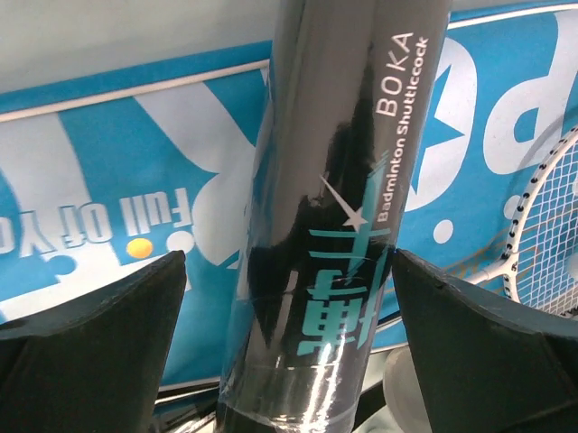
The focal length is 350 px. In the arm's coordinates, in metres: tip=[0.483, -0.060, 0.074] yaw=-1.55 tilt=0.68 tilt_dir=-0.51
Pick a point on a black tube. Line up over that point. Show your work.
Black tube: at (354, 63)
Where the gripper would land: (287, 261)
Gap right in the image ≈ 0.017 m
Gap up in the image ≈ 0.076 m
Image right, in the arm's axes = (cos(yaw), sin(yaw)) = (cos(-1.55), sin(-1.55)) = (0.021, -1.000)
Image up, in the arm's axes = (-sin(yaw), cos(yaw)) = (1.000, 0.021)
Move = gap right · image right + gap up · image up = 0.017 · (0.021, -1.000) + 0.076 · (1.000, 0.021) = (0.076, -0.015) m
New position = tip + move = (0.483, -0.060) + (0.076, -0.015) = (0.559, -0.075) m
Length of the move = √(0.076² + (-0.015)²) = 0.077 m
Lined up already (within 0.02 m)? 0.077 ≥ 0.02, so no
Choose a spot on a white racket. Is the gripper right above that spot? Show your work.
White racket: at (536, 266)
Where the gripper would land: (287, 261)
Gap right in the image ≈ 0.231 m
Gap up in the image ≈ -0.062 m
Image right, in the arm's axes = (cos(yaw), sin(yaw)) = (cos(-1.55), sin(-1.55)) = (0.021, -1.000)
Image up, in the arm's axes = (-sin(yaw), cos(yaw)) = (1.000, 0.021)
Move = gap right · image right + gap up · image up = 0.231 · (0.021, -1.000) + (-0.062) · (1.000, 0.021) = (-0.057, -0.232) m
New position = tip + move = (0.483, -0.060) + (-0.057, -0.232) = (0.426, -0.292) m
Length of the move = √((-0.057)² + (-0.232)²) = 0.239 m
Lined up (within 0.02 m)? 0.239 ≥ 0.02, so no
